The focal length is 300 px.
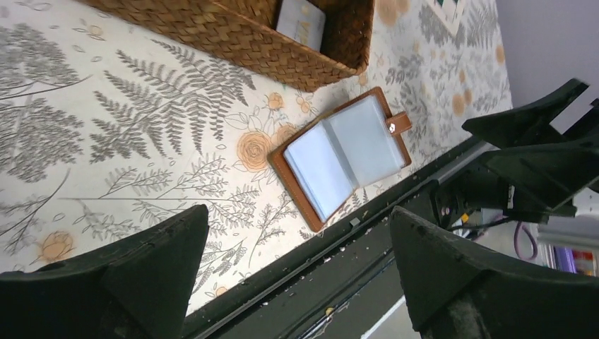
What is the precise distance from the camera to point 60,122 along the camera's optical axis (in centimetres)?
21.4

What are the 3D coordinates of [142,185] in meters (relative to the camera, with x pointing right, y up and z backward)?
(-0.128, -0.010, -0.244)

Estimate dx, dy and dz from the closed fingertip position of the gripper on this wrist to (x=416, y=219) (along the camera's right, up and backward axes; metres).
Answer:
(0.047, 0.000, 0.031)

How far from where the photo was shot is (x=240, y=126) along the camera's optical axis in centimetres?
29.4

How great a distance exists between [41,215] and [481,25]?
2.379 ft

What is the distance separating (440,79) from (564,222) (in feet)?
1.671

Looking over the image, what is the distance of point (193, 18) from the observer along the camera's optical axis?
21.9cm

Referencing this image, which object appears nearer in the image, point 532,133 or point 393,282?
point 532,133

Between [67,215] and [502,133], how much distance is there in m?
0.441

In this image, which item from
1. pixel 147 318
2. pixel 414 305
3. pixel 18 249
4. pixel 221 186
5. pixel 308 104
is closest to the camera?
pixel 147 318

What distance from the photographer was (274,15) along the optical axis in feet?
1.029

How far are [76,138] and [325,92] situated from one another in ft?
0.806

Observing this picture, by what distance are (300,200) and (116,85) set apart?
0.641 feet

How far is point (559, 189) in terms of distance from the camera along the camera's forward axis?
0.907 ft

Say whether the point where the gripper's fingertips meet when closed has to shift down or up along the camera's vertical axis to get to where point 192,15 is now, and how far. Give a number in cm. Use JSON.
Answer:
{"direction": "up", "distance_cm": 13.1}

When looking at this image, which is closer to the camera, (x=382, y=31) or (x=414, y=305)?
(x=414, y=305)

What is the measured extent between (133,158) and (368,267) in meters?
0.300

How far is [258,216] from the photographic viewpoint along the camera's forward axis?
0.304m

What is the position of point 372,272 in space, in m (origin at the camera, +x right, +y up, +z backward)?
(0.094, -0.131, -0.397)

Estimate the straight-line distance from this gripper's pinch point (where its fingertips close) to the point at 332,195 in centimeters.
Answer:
20.3

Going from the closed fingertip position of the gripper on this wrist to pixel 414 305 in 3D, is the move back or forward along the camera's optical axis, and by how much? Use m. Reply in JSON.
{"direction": "back", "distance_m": 0.036}

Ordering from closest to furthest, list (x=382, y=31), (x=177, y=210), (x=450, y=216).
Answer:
(x=177, y=210)
(x=382, y=31)
(x=450, y=216)

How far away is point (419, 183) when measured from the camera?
0.472 m

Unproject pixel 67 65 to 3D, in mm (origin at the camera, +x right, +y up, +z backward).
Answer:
(-169, 78, -217)

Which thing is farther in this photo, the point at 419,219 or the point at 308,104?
the point at 308,104

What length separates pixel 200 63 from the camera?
0.891ft

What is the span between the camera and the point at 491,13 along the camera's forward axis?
614mm
